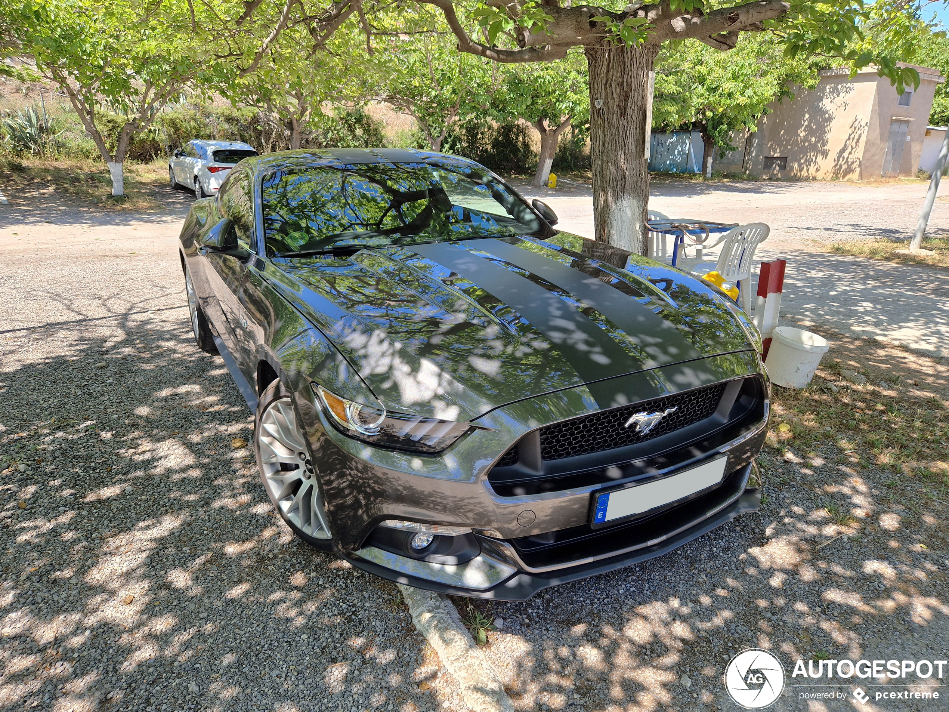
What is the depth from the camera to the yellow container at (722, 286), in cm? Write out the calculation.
Opposite edges: (706, 273), (738, 296)
Real size across the line of sight ≈ 28.8 cm
Size in the image = √((738 - 706)² + (296 - 273)²) = 39 px
Focal length ≈ 610 px
Depth = focal length · real size / size in the image = 610 · 28.8 / 39 = 450.5 cm
